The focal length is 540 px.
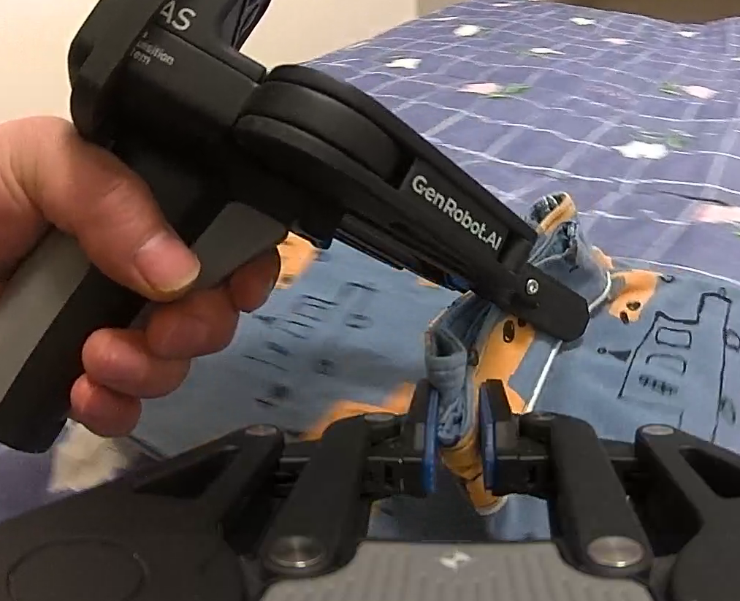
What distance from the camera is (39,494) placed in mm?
219

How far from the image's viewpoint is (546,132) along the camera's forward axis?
494mm

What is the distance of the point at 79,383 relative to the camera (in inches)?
5.65

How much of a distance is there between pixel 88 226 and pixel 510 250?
0.120 m

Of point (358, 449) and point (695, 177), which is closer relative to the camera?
point (358, 449)

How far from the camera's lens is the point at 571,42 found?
2.634 ft

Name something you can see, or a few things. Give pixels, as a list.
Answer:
- pants (685, 342)

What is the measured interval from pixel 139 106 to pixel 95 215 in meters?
0.030

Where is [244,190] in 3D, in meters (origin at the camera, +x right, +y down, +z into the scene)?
(-0.035, -0.029, 0.144)

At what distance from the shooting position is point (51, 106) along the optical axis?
3.643 ft

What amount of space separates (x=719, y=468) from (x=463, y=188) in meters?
0.093

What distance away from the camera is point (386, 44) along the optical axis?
83.9cm

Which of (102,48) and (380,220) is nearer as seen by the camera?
(102,48)

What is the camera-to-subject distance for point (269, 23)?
4.940ft

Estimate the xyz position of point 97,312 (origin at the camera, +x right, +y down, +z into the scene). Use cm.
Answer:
(-8.1, 0.5, 14.5)

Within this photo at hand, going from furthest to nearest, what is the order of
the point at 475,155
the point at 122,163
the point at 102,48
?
1. the point at 475,155
2. the point at 122,163
3. the point at 102,48

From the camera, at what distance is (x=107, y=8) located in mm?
108

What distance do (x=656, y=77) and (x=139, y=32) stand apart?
0.740 meters
